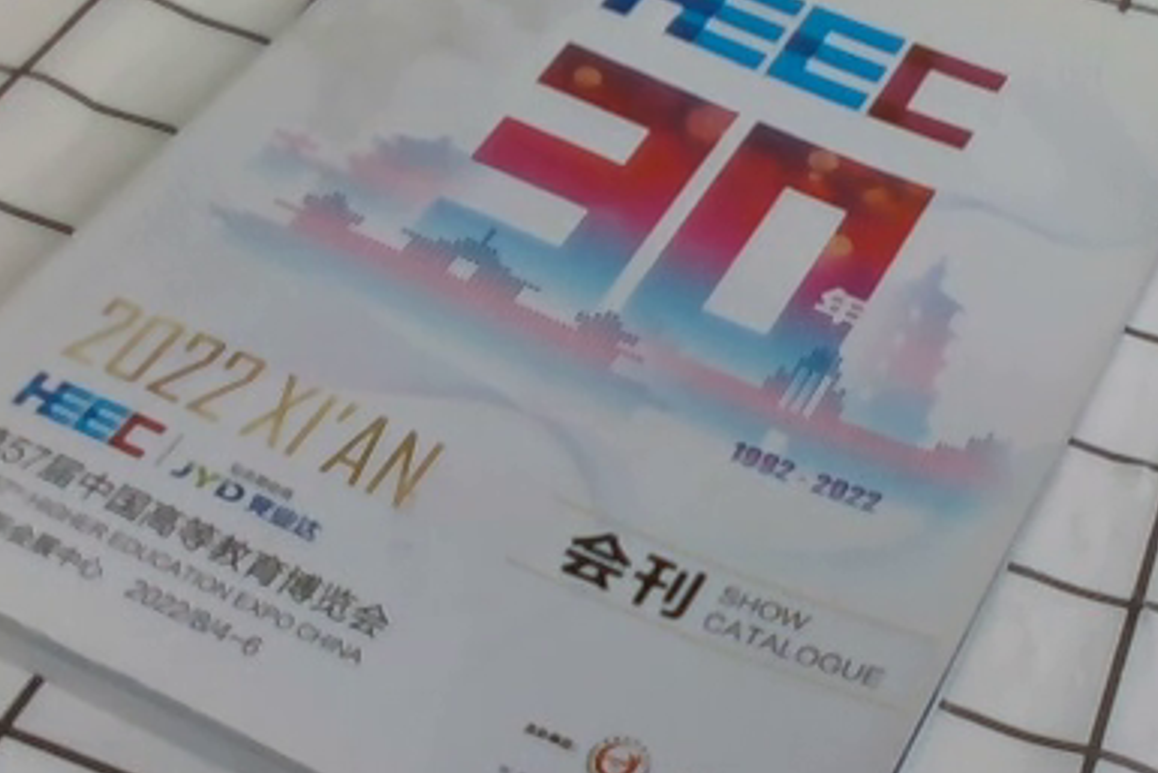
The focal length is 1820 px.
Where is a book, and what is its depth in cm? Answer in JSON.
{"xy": [560, 383], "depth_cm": 39.9}
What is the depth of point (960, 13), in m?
0.485
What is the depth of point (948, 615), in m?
0.375
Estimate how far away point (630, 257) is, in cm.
42.3
